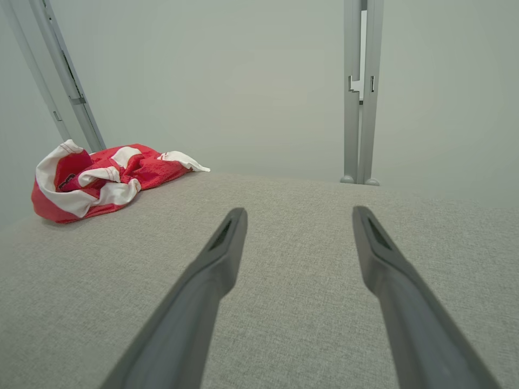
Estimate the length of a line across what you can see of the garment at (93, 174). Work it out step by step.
Physical span: about 27.9 cm
Endpoints: (33, 189), (182, 153)
Span in the image = sqrt((182 - 33)^2 + (189 - 153)^2) = 153 px
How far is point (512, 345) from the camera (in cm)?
18.5
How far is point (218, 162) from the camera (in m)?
0.905
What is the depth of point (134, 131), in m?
0.978
